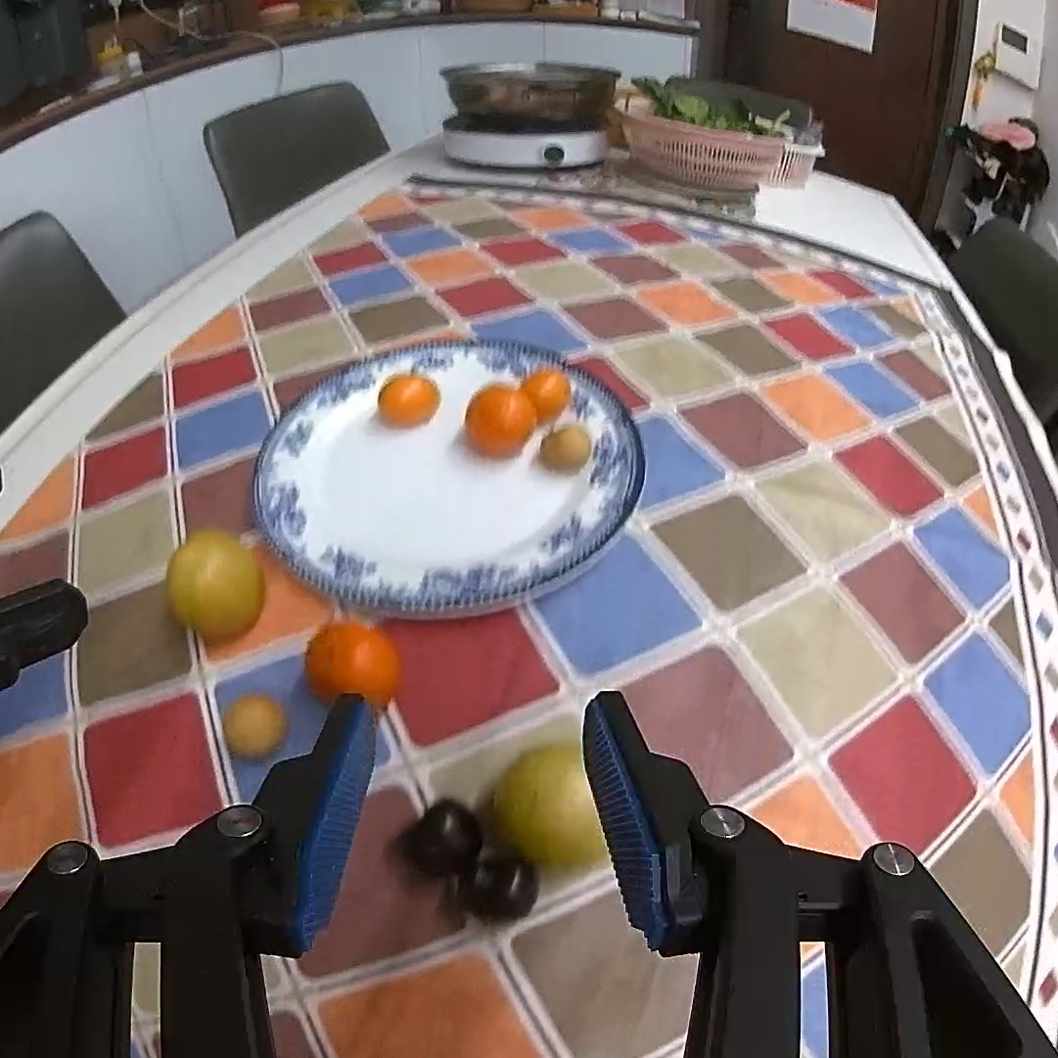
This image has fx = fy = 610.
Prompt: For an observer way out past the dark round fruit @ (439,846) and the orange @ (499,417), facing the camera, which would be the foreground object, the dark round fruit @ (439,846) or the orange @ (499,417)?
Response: the orange

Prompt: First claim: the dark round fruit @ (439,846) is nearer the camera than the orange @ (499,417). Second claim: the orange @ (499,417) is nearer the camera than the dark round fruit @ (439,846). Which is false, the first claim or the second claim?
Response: the second claim

